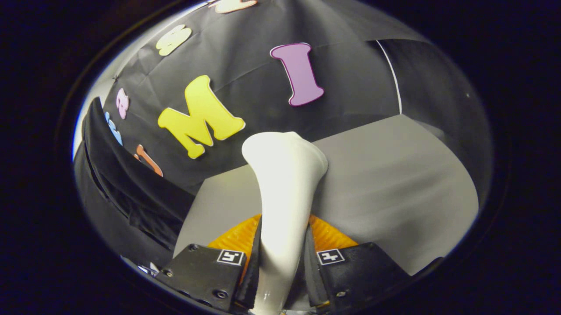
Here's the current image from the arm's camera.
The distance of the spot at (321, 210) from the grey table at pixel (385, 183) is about 0.081m.
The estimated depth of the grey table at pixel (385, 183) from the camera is 0.124m.
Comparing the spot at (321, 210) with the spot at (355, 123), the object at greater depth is the spot at (355, 123).
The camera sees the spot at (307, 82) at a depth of 0.466m.
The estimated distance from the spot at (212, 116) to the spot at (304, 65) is 0.420m.
